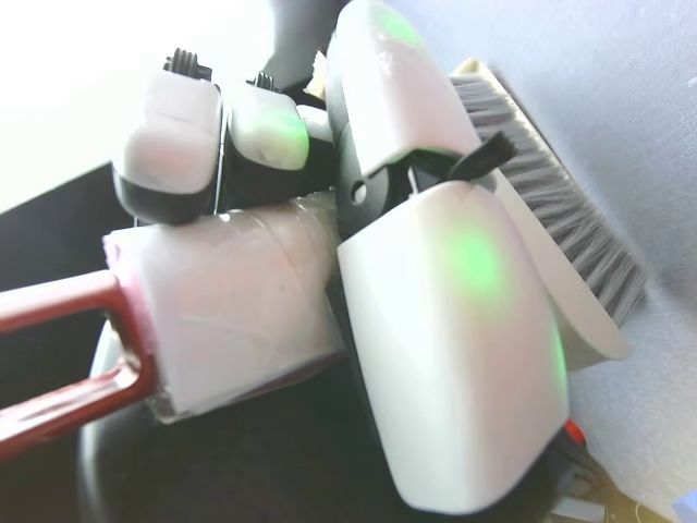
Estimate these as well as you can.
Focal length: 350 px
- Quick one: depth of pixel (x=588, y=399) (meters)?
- approximately 0.301 m
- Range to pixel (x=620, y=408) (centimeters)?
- approximately 26.5 cm
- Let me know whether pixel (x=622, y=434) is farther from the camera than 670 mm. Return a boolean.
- false
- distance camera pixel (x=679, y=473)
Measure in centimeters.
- approximately 23.4 cm
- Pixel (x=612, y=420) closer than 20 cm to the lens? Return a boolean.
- false
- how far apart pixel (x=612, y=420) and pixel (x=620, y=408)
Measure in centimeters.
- approximately 2.5 cm
